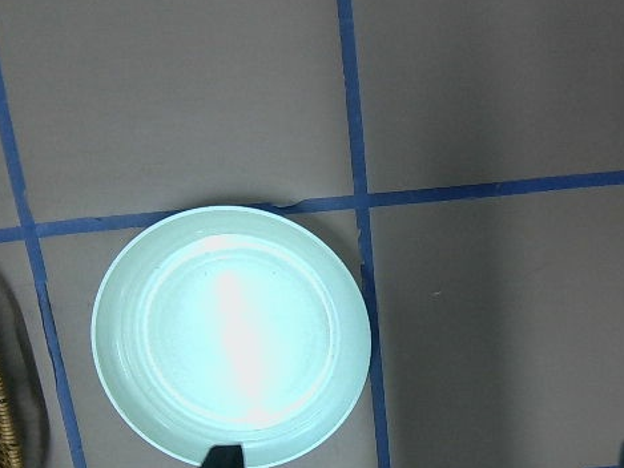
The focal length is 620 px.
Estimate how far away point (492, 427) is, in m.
0.497
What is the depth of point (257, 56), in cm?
42.1
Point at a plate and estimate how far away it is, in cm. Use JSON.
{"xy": [232, 338], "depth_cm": 46.2}
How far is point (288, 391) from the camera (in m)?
0.474
